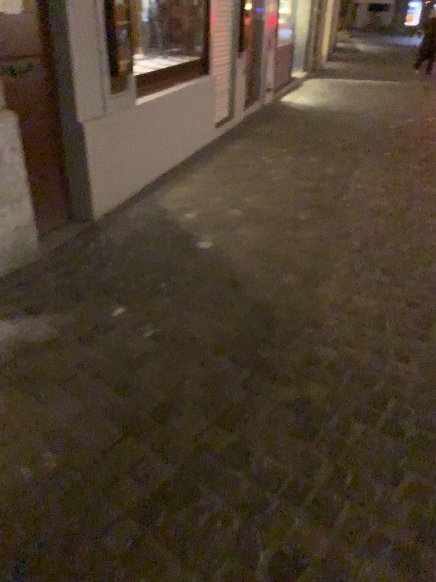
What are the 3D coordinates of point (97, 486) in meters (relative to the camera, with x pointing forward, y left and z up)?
(1.48, 0.36, -0.61)

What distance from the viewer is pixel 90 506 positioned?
1420mm

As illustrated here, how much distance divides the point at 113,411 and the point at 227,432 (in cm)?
41

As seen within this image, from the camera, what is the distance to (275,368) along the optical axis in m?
2.03

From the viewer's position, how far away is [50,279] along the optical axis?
2549 millimetres

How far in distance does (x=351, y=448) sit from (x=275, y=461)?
0.28 meters

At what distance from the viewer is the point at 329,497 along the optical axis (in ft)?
4.88

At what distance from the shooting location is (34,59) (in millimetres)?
2594

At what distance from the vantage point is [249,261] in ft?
9.38

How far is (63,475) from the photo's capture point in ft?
4.94

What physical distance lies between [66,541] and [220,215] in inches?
97.3

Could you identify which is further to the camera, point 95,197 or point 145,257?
point 95,197

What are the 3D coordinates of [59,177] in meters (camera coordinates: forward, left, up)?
(3.04, 0.99, 0.67)

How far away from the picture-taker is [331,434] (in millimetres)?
1716

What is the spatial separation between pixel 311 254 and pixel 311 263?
130mm

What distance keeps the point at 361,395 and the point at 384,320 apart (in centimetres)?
61

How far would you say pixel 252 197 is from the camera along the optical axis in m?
3.83

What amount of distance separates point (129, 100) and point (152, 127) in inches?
18.2

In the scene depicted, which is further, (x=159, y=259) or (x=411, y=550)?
(x=159, y=259)

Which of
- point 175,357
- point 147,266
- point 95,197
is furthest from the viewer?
point 95,197

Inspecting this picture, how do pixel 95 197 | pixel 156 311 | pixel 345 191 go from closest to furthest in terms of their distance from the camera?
pixel 156 311 → pixel 95 197 → pixel 345 191

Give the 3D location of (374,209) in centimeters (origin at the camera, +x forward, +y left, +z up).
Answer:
(381, -123, 59)

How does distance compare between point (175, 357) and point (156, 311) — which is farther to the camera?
point (156, 311)
